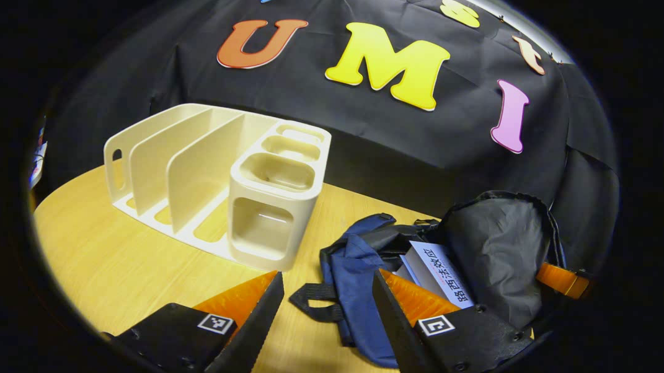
How far into the scene is the surface at 178,209, counting from the camera? Roughly is fine. Write numbers in words.
Answer:
Two hundred twelve millimetres
How far into the scene is the surface at 352,175, counting from the camera? Roughly is fine. Write numbers in words.
Answer:
Five hundred ninety-one millimetres
How far into the scene is the surface at 395,193, counting from the camera? Roughly is fine. Write numbers in words.
Answer:
Five hundred ninety-eight millimetres
How far into the scene is the surface at 356,62, counting from the camera? Roughly is fine. Write numbers in words.
Answer:
Four hundred eighty-one millimetres
How far into the scene is the surface at 385,69, counting from the camera? Roughly is fine. Write numbers in words.
Answer:
Four hundred seventy-four millimetres
How far into the scene is the surface at 243,200, counting from the camera? Roughly is fine. Write numbers in words.
Answer:
One hundred ninety-three millimetres
